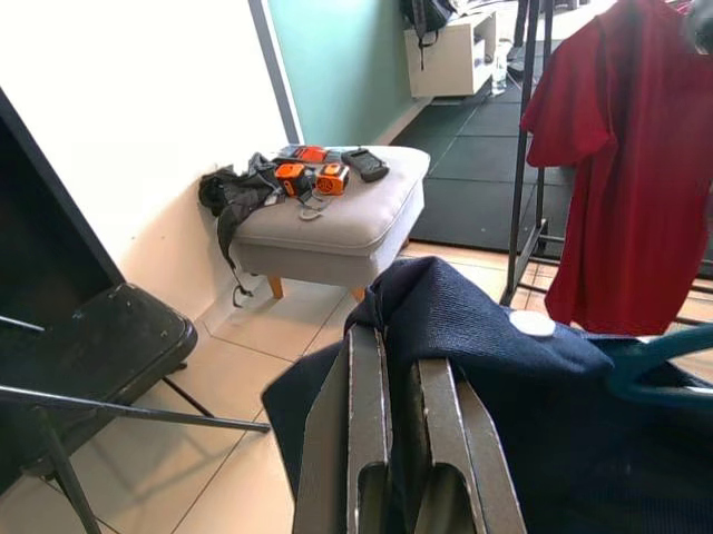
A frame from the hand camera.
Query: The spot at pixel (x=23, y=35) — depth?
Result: Somewhere near 88.9cm.
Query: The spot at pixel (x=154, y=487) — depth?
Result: Somewhere near 99.0cm.
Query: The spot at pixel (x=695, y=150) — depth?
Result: Somewhere near 78.3cm.
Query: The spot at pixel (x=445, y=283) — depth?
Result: Somewhere near 9.2cm.
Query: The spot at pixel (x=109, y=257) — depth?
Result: Somewhere near 105.8cm.
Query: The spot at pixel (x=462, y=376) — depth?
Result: Somewhere near 7.6cm.
